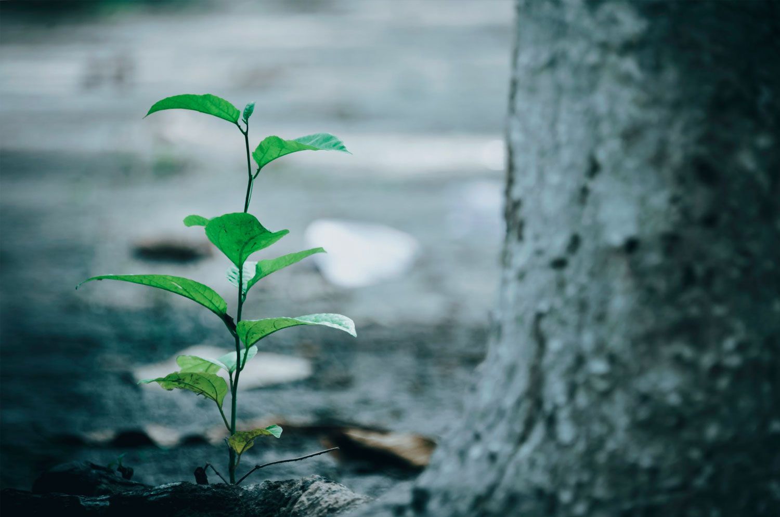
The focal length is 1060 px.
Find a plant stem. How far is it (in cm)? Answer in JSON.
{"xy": [238, 317], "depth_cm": 66.7}
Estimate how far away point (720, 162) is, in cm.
55.1
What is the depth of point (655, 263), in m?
0.55
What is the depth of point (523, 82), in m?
0.60
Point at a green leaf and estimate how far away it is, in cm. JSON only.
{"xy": [174, 287], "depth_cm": 66.1}
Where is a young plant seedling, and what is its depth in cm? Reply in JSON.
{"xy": [242, 275], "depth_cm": 66.4}
